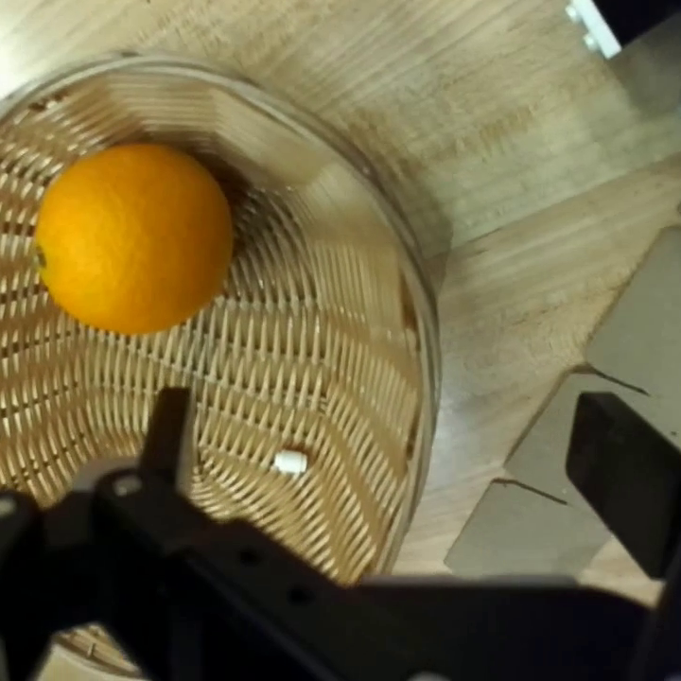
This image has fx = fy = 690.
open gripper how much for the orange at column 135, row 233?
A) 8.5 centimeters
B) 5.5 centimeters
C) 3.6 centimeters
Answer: B
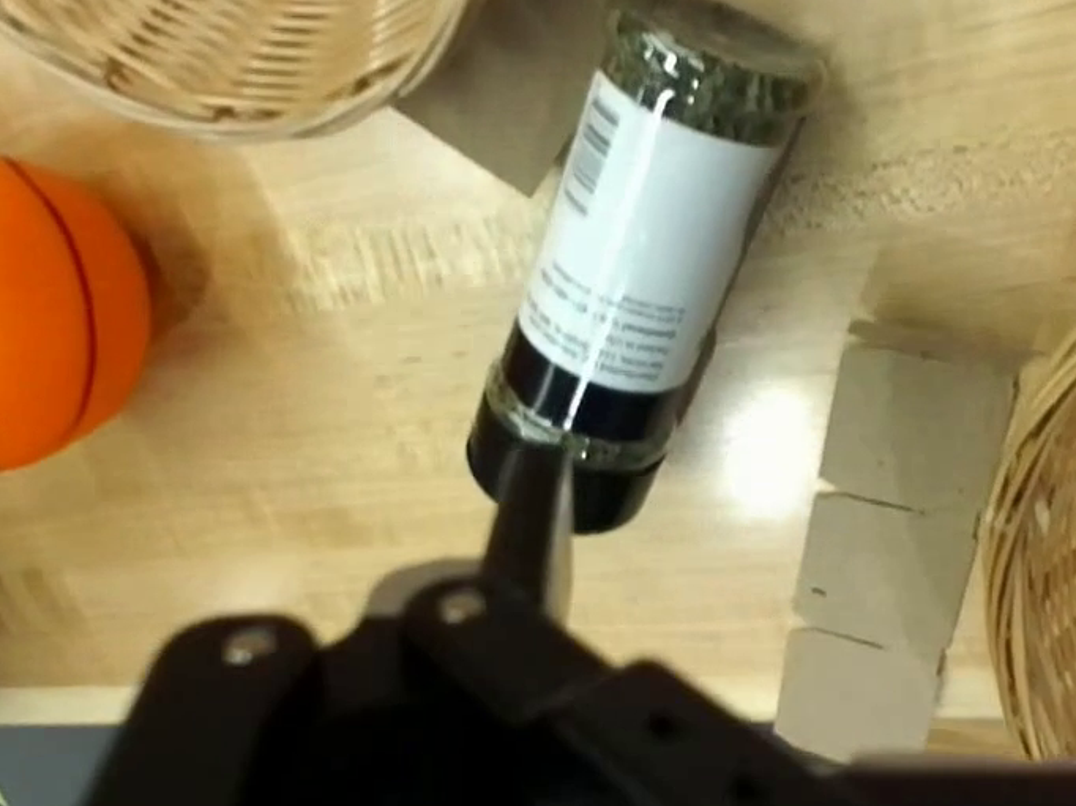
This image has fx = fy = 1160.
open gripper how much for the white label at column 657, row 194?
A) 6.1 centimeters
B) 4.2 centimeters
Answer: B
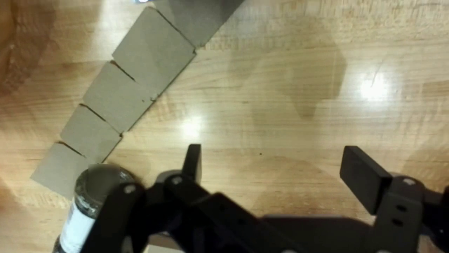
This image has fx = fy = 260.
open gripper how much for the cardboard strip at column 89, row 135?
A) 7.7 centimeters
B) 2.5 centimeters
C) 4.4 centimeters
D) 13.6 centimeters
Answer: C
